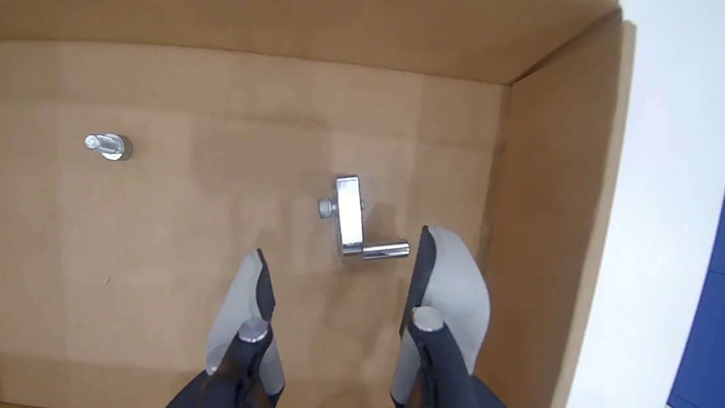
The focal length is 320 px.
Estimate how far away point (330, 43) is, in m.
0.14
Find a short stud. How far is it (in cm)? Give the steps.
Location: (108, 147)
Edges: (85, 141), (132, 151)
Size in pixels = sqrt((132 - 85)**2 + (151 - 141)**2) = 48 px
True size ~ 2.0 cm
Distance = focal length * true size / size in pixels = 320 * 2.0 / 48 = 13.3 cm
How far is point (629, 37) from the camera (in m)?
0.10
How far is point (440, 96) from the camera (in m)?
0.16
